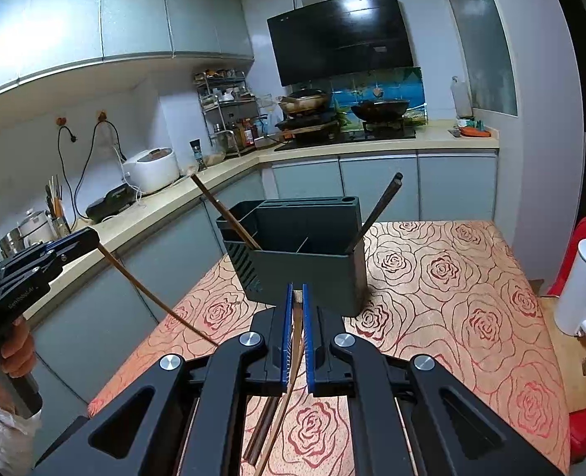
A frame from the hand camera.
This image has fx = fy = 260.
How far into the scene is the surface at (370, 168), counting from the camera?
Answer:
Around 1080 mm.
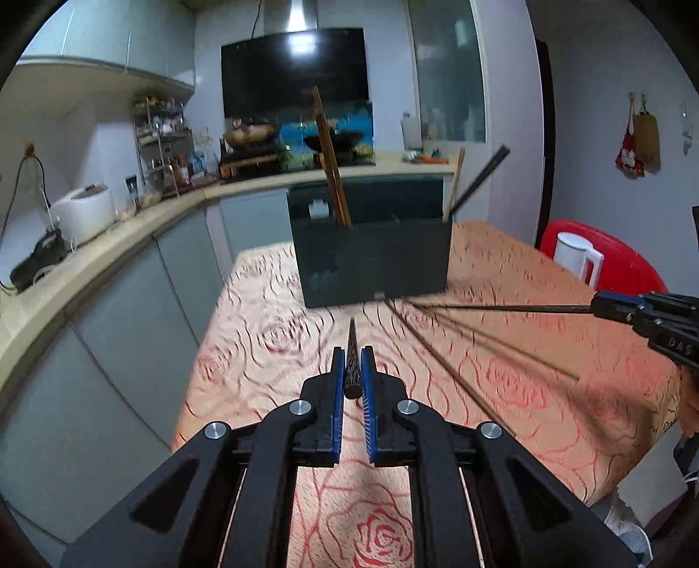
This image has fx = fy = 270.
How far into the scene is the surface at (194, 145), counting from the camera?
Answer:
Around 1336 mm.
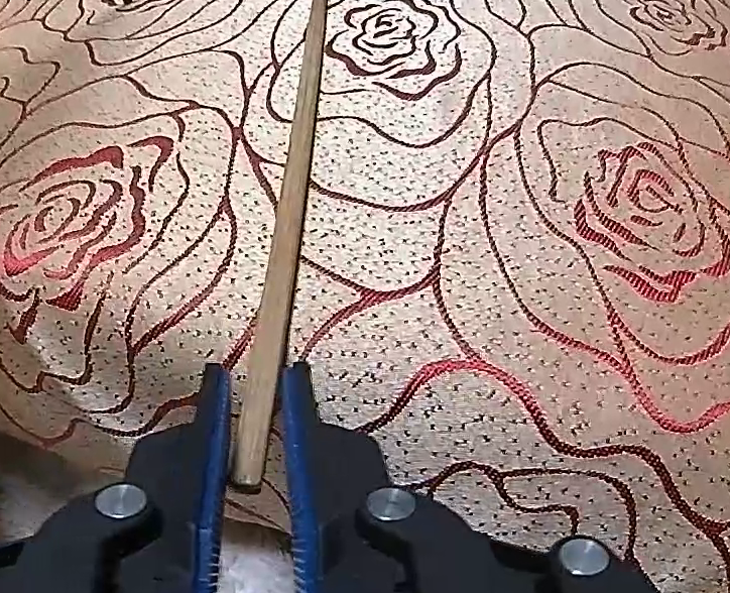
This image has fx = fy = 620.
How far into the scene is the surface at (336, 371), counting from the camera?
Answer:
Around 134 mm.
